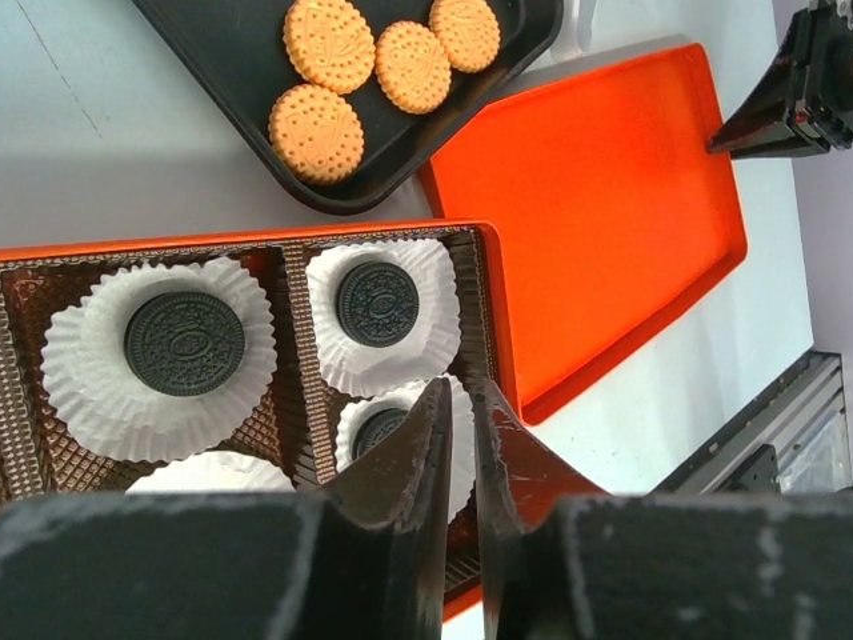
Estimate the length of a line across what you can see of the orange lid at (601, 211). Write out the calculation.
True size ≈ 21.1 cm
Edges: (550, 84), (652, 336)
Size in the image = √((652 − 550)² + (336 − 84)²) = 272 px
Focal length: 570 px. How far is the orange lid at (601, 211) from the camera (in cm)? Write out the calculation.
Distance = focal length × true size ÷ size in the image = 570 × 21.1 ÷ 272 = 44.2 cm
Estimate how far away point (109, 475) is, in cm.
23.5
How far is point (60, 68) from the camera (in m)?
0.230
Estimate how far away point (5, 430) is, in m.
0.188
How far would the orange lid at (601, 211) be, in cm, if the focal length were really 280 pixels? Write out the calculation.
Distance = focal length × true size ÷ size in the image = 280 × 21.1 ÷ 272 = 21.7 cm
